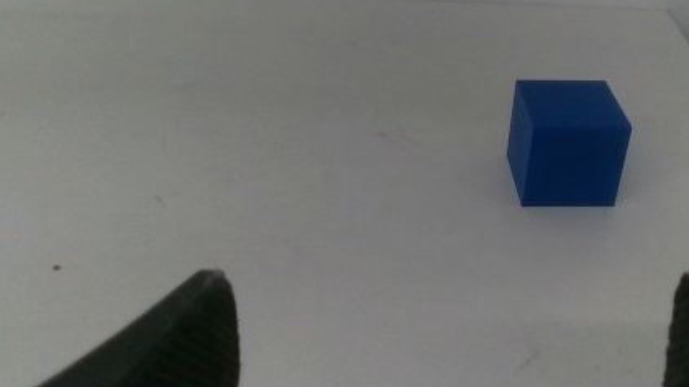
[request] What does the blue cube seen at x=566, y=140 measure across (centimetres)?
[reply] 6.6 centimetres
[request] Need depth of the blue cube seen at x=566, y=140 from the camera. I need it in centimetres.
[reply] 38.0 centimetres
